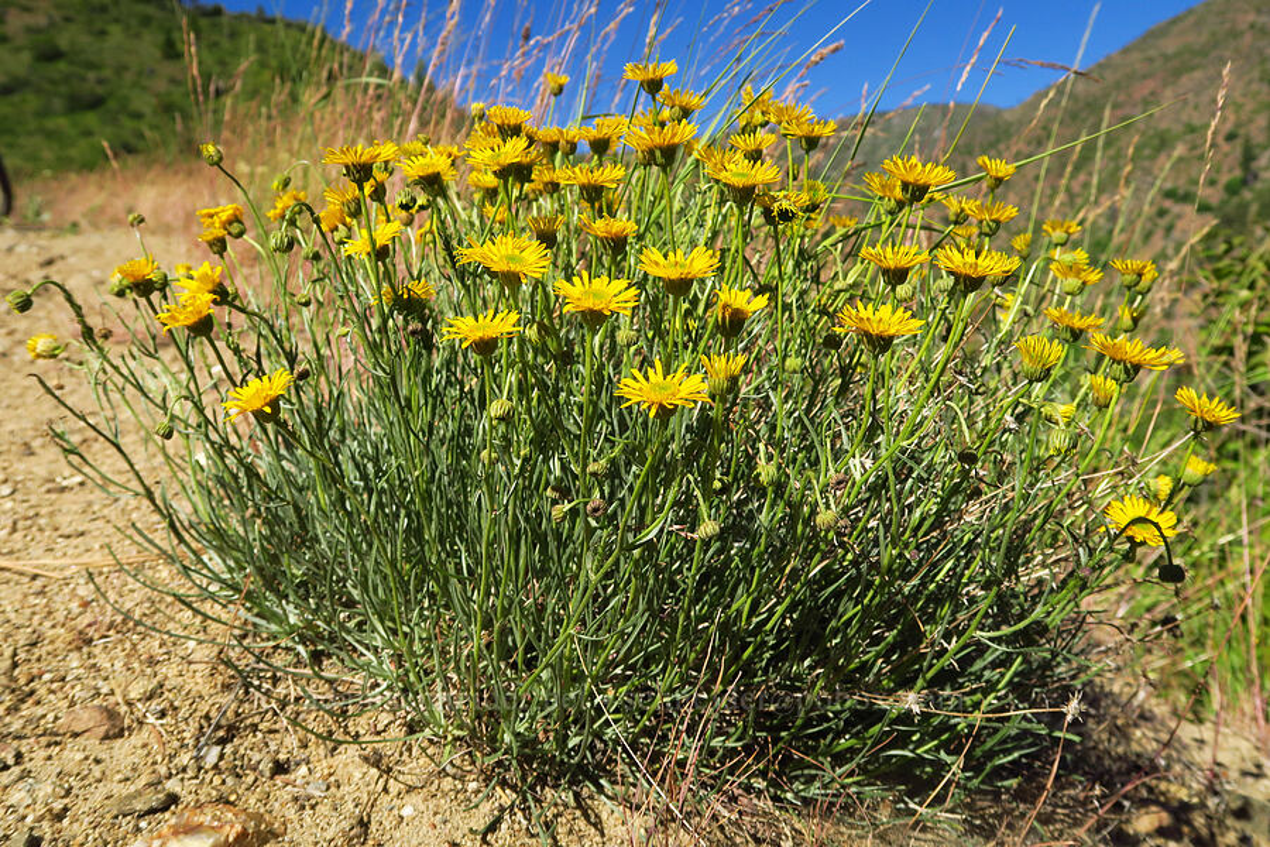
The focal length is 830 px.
What does the green leafy clump measure lengthwise? I need it in cm. Digits only. -> 42.5
Give the true size of the yellow flower head at (1132, 356) along its longest axis. I need it in cm. Digits only. -> 3.3
Estimate how far from the lens the yellow flower head at (1132, 356) is. I need it in cm. Digits only. -> 28.4
Camera distance of the green leafy clump? I need it in cm. Digits only. -> 30.8
